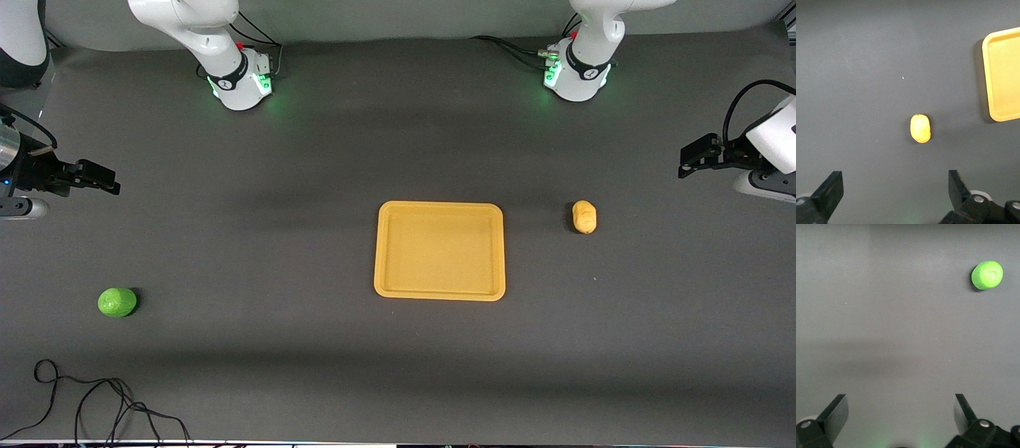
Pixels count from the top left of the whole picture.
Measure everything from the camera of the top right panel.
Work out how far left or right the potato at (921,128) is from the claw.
Probably 4.9 centimetres to the right.
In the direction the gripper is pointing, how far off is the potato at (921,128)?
36.0 centimetres.
